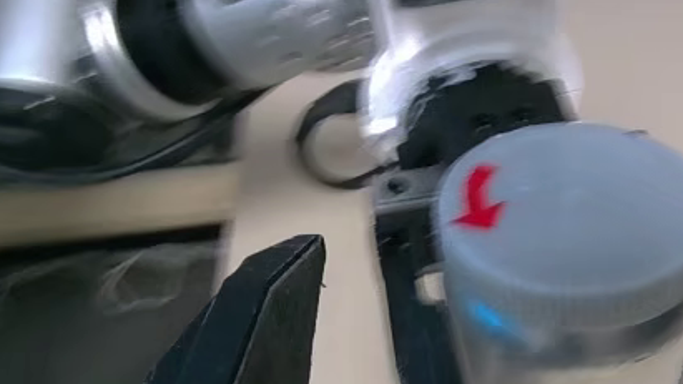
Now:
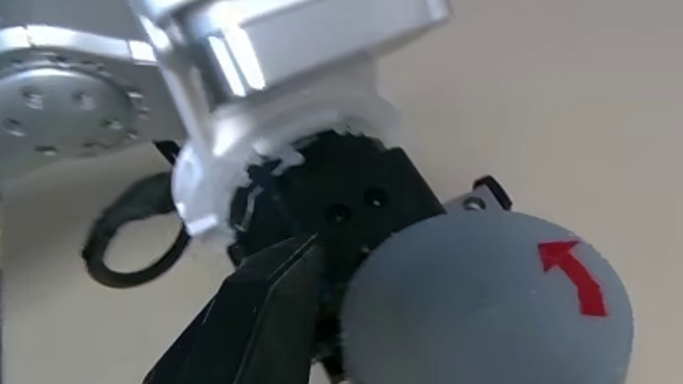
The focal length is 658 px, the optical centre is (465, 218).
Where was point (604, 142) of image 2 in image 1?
out of view
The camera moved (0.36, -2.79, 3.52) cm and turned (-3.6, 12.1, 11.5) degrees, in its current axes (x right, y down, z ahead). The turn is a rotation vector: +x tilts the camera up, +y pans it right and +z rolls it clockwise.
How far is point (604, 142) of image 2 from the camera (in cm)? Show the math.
Match in image 1: out of view, so can't triangulate
Depth ≈ 46.2 cm
